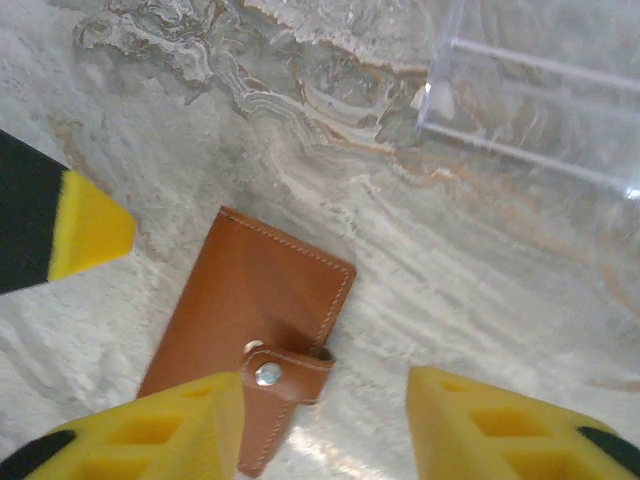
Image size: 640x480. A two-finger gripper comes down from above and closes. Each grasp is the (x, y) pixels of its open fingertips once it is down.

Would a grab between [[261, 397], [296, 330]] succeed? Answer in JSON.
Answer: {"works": true}

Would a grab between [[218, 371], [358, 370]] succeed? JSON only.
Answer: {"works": false, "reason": "slips"}

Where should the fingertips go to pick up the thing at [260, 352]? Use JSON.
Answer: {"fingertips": [[259, 417], [315, 316]]}

